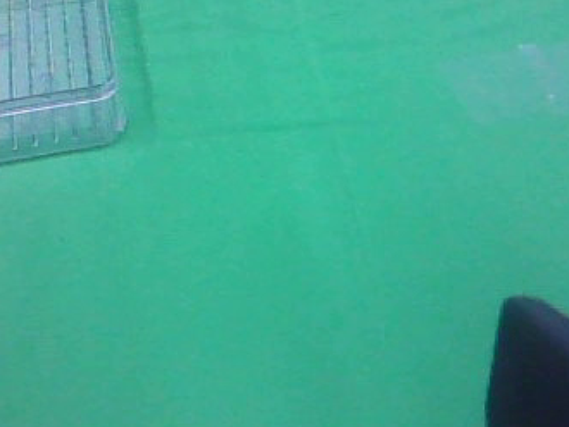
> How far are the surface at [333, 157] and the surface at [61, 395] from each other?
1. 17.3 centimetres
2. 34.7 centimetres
1
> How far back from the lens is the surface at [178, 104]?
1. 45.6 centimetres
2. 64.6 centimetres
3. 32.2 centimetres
1
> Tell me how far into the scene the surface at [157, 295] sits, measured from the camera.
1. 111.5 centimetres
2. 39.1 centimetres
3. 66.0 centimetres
2
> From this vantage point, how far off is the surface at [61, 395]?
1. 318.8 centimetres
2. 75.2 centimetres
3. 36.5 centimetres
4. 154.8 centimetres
3
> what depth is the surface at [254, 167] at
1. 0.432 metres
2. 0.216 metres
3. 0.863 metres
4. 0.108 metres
1
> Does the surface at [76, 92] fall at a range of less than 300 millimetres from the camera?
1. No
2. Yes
1
